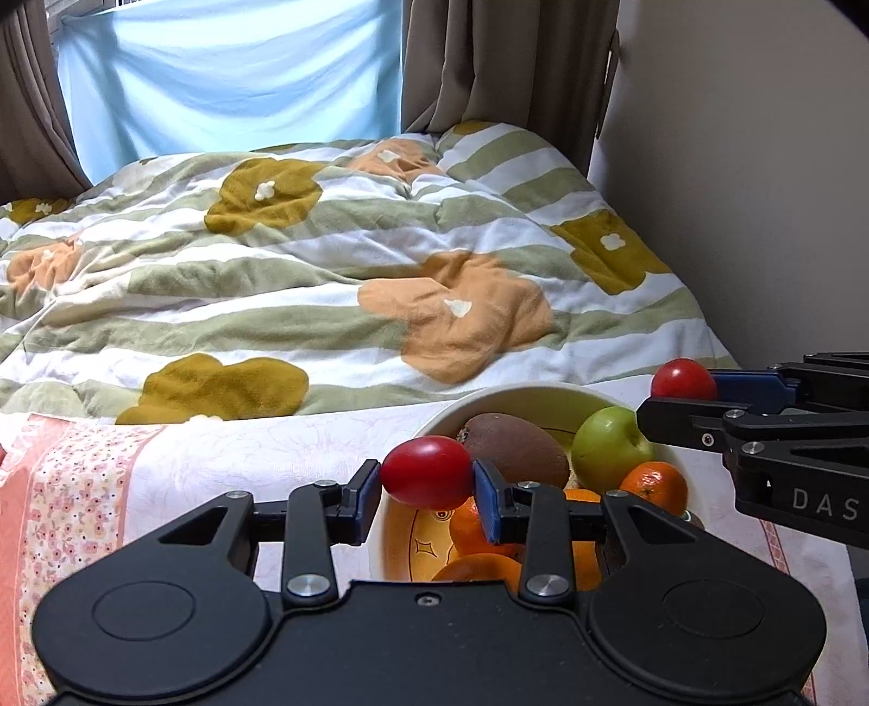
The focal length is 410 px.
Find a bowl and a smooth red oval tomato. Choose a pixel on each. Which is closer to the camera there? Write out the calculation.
Bowl: pixel (411, 547), depth ≈ 20.5 cm
Smooth red oval tomato: pixel (427, 471), depth ≈ 14.5 cm
Compare the depths: 14.5 < 20.5
Closer to the camera: smooth red oval tomato
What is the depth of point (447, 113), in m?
0.919
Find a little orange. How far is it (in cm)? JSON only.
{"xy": [656, 481], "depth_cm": 16.8}
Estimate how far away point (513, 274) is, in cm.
61.9
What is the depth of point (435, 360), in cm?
52.4
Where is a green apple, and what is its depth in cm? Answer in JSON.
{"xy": [611, 447], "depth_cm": 20.2}
